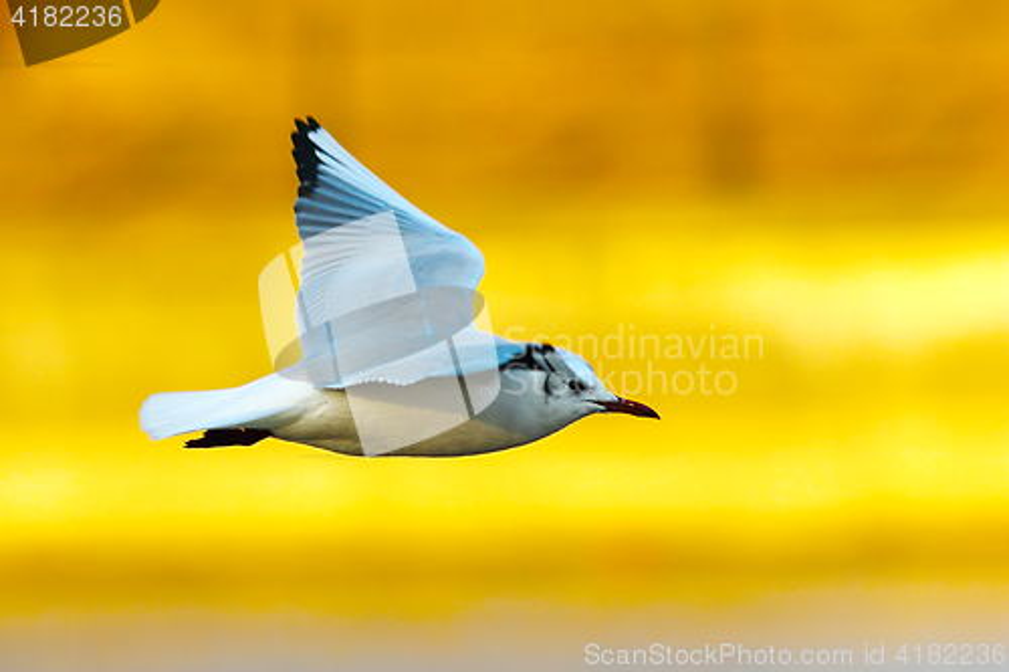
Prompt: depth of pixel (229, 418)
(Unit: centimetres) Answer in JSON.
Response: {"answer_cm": 99}

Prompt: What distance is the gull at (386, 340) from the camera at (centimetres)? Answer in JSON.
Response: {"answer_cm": 100}

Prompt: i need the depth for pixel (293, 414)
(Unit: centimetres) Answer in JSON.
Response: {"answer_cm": 100}

